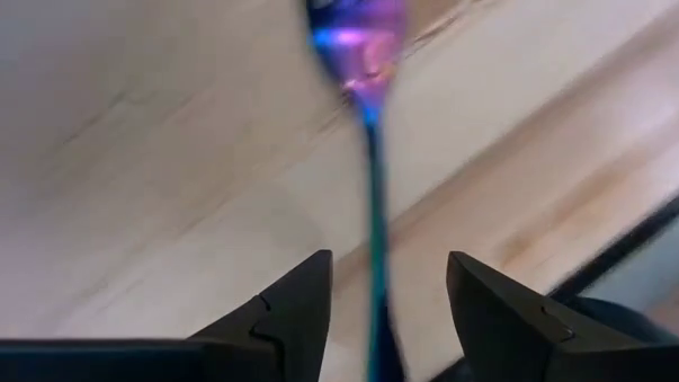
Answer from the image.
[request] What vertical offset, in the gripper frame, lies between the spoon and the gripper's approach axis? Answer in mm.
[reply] Move 66 mm up.
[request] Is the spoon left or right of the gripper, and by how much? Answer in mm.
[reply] It comes to 12 mm to the left.
